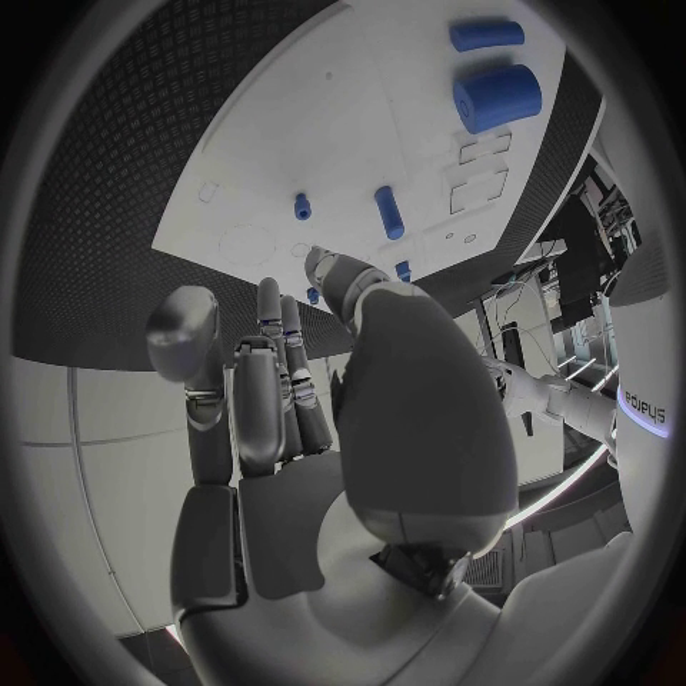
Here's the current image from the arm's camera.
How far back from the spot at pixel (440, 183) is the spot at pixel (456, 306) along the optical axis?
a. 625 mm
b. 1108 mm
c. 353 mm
a
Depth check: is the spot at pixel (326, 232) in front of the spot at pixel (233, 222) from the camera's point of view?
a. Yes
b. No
b
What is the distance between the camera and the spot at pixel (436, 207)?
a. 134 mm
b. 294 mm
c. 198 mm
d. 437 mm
c
